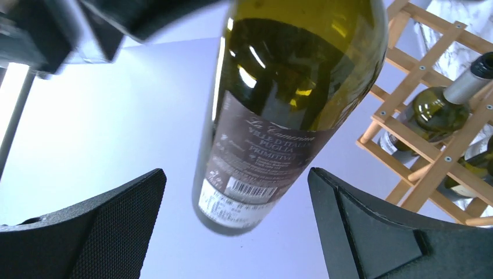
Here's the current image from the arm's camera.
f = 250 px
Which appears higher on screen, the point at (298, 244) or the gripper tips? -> The gripper tips are higher in the photo.
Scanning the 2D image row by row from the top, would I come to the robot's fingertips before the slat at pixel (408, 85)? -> No.
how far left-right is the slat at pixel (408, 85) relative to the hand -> Looks like 25.8 cm to the right.
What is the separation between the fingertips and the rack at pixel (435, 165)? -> I'd put it at 32.6 cm.
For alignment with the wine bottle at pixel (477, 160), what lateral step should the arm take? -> Should be 32.2 cm to the right.
